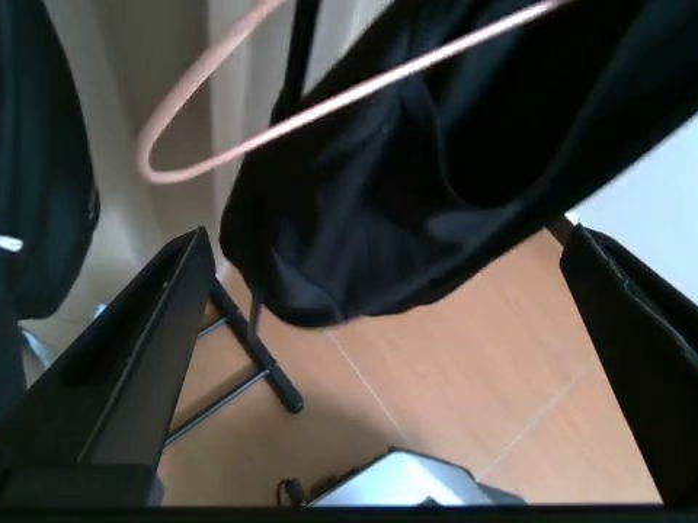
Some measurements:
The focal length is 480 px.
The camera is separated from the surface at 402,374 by 126.3 centimeters.
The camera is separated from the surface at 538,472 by 120.8 centimeters.
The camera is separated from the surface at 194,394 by 112.6 centimeters.
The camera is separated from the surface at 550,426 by 127.4 centimeters.
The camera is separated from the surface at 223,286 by 123.6 centimeters.
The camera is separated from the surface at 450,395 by 125.9 centimeters.
